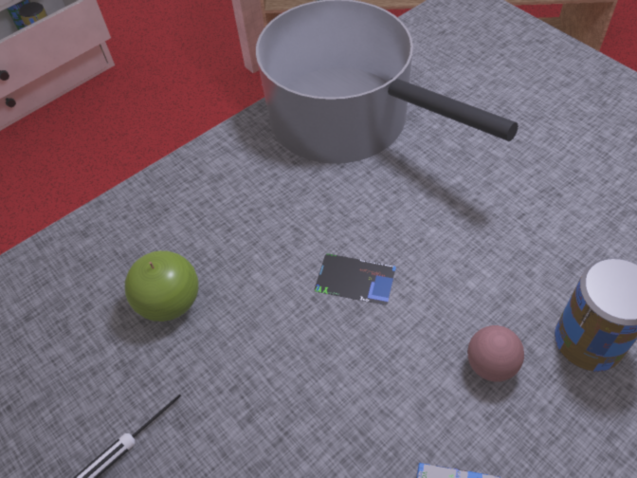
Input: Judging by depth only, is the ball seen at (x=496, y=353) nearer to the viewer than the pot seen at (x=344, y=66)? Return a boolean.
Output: True
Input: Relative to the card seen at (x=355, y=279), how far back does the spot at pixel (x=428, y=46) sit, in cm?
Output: 24.0
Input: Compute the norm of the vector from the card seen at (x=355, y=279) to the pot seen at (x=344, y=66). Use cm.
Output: 37.3
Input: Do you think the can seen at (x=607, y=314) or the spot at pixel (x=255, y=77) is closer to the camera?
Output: can seen at (x=607, y=314)
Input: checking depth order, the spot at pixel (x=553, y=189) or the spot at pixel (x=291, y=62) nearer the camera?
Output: spot at pixel (x=553, y=189)
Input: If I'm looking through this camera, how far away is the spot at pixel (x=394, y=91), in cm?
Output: 75.1
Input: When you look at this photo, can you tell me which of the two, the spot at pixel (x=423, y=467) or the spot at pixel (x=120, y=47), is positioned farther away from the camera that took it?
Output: spot at pixel (x=120, y=47)
